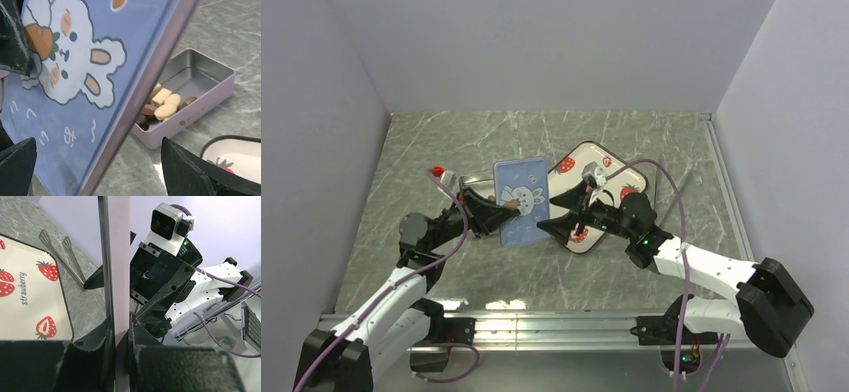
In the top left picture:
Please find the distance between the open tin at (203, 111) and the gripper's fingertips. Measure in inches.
12.0 in
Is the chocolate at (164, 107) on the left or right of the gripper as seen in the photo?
right
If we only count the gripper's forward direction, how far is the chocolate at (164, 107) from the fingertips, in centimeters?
18.8 cm
